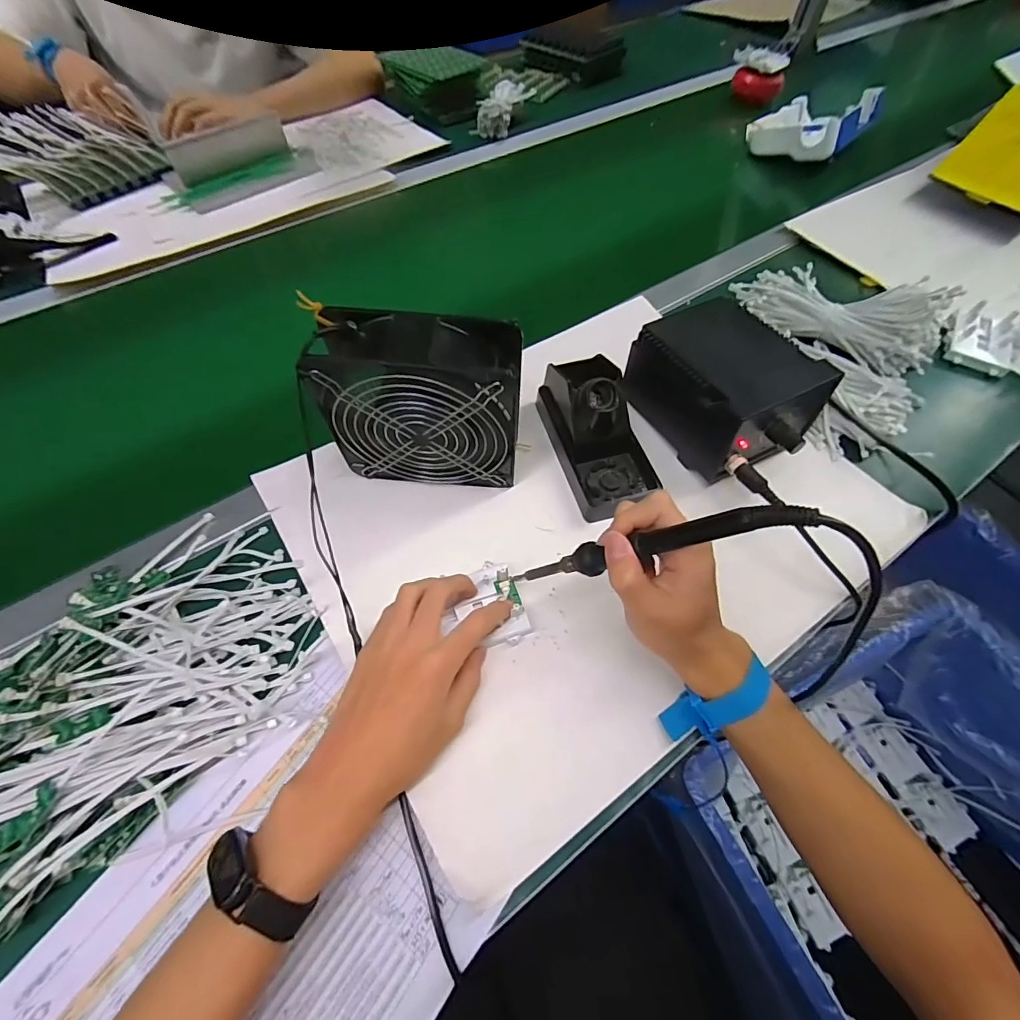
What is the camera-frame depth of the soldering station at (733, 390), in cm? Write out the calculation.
Edge pixels: (638, 334), (802, 444)
Physical size across the view: about 18.5 cm
Size in the image = sqrt((802 - 638)^2 + (444 - 334)^2) = 197 px
Focal length: about 460 px
Depth = focal length * physical size / size in the image = 460 * 18.5 / 197 = 43.2 cm
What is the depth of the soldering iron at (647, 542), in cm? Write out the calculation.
Edge pixels: (514, 577), (810, 508)
Physical size across the view: about 19.0 cm
Size in the image = sqrt((810 - 514)^2 + (577 - 508)^2) = 304 px
Depth = focal length * physical size / size in the image = 460 * 19.0 / 304 = 28.8 cm
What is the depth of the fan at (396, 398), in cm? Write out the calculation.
Edge pixels: (297, 373), (520, 373)
Physical size across the view: about 18.2 cm
Size in the image = 520 - 297 = 223 px
Depth = focal length * physical size / size in the image = 460 * 18.2 / 223 = 37.5 cm
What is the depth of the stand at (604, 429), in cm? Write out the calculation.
Edge pixels: (552, 364), (607, 519)
Physical size across the view: about 15.1 cm
Size in the image = sqrt((607 - 552)^2 + (519 - 364)^2) = 164 px
Depth = focal length * physical size / size in the image = 460 * 15.1 / 164 = 42.4 cm
